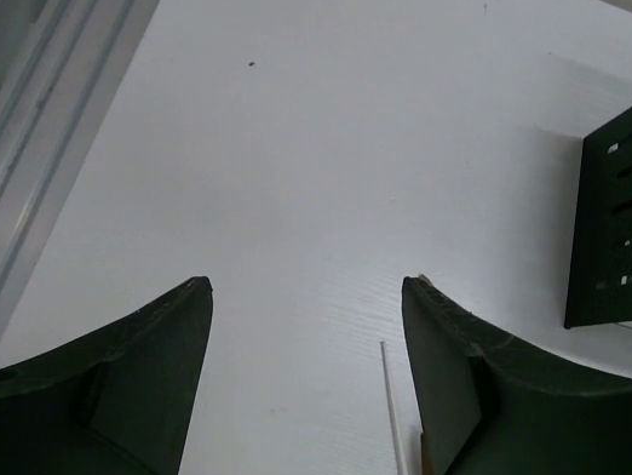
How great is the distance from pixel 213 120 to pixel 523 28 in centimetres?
32.6

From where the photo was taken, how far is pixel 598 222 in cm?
39.2

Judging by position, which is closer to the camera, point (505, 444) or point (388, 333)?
point (505, 444)

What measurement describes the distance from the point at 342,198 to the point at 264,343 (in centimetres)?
13.4

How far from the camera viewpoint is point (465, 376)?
8.2cm

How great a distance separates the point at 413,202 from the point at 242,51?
7.91 inches

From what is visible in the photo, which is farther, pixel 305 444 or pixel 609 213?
pixel 609 213

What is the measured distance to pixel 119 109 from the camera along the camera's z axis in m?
0.388

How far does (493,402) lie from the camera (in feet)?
0.229

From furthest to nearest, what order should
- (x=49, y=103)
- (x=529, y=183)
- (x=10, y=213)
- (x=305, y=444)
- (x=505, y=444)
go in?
(x=529, y=183) > (x=49, y=103) > (x=10, y=213) > (x=305, y=444) > (x=505, y=444)

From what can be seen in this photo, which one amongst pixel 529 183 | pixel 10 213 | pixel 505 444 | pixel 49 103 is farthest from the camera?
pixel 529 183

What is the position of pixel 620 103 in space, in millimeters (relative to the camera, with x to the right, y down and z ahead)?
(307, -135, 468)

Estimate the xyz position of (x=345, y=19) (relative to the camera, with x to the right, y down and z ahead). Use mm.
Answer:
(28, -204, 442)

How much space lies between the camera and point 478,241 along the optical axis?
1.333 feet

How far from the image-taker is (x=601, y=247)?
0.380 m

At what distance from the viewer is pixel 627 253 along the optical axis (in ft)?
1.143

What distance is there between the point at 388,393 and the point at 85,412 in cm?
31.7

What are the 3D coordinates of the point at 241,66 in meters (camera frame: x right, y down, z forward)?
(-0.065, -0.150, 0.414)

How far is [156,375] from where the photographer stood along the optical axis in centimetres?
10.3

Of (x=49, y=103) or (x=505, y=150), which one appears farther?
(x=505, y=150)

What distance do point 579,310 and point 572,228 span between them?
0.268 feet

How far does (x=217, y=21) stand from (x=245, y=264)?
0.731ft

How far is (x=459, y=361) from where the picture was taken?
87 mm
